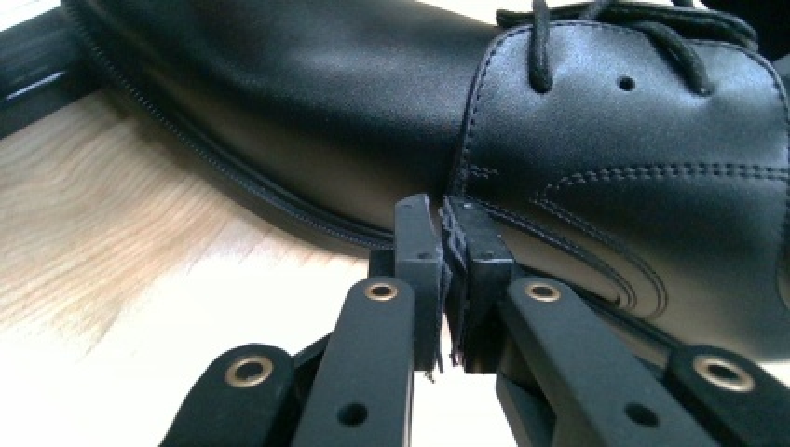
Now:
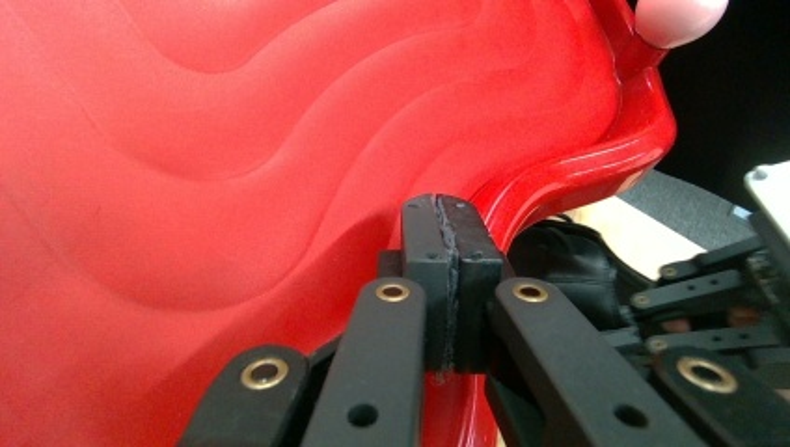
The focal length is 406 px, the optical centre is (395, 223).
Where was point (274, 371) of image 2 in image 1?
on the gripper
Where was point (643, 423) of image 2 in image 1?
on the gripper
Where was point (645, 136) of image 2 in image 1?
out of view
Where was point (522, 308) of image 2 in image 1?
on the gripper
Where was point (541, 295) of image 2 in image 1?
on the gripper
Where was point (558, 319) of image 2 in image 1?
on the gripper
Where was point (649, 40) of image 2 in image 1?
out of view
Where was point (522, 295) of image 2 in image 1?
on the gripper
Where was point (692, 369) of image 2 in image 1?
on the gripper
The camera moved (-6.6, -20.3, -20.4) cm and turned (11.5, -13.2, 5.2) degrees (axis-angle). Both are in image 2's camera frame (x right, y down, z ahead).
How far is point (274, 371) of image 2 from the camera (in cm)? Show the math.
Same point in image 1: it moves with the camera, so can't triangulate
Depth by eye ≈ 6.0 cm
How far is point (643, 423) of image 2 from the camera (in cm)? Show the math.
Same point in image 1: it moves with the camera, so can't triangulate
Depth by eye ≈ 4.7 cm
